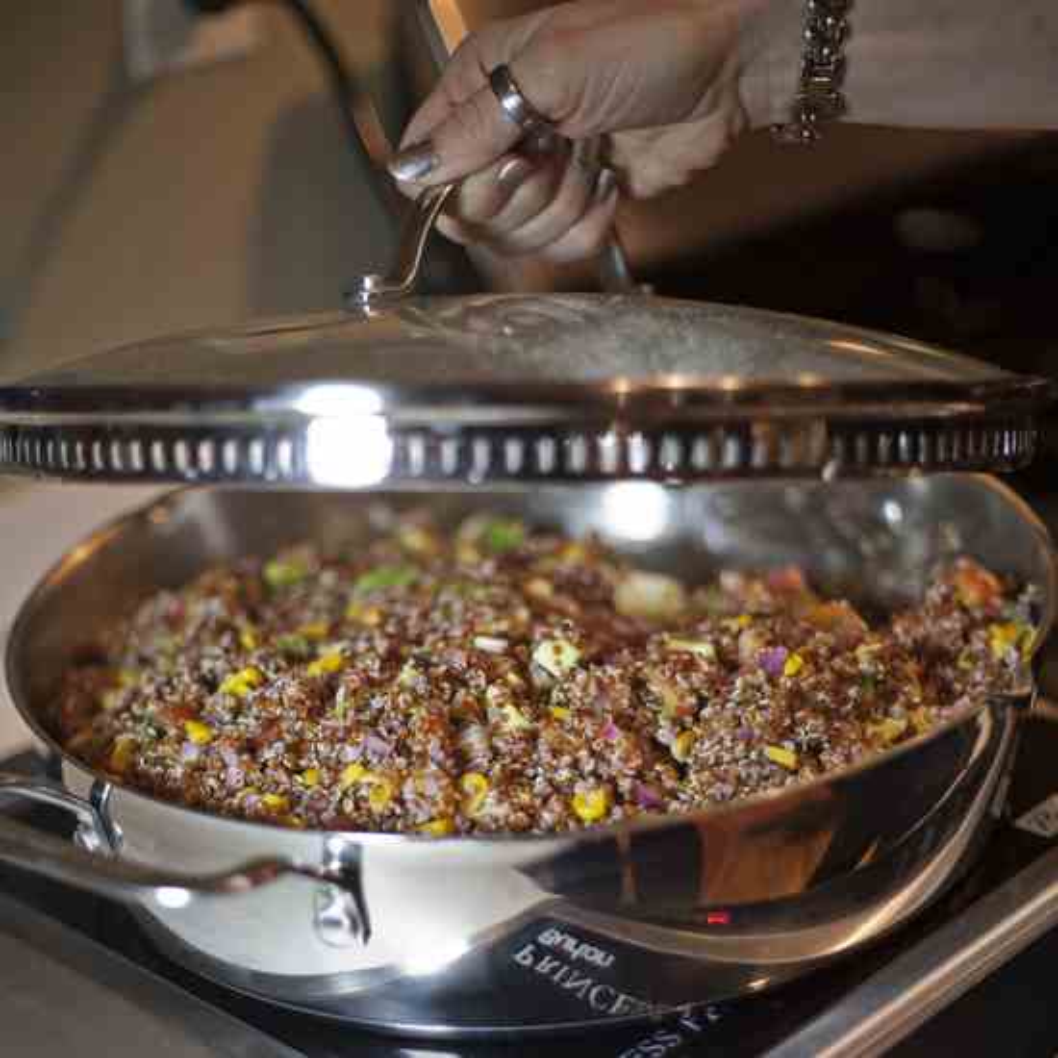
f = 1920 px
Which measures more along its longest side: the quinoa salad or the silver ring on finger? Reply in plain English. -> In real life, the quinoa salad.
what is distance between the silver ring on finger at (516,102) and the lid handle at (424,229)
I need it in centimetres. Reply in plain English. -> I'd say 4.4 cm.
distance from camera to the silver ring on finger, in centimetres? Reply in plain English. -> About 53.5 cm from the camera.
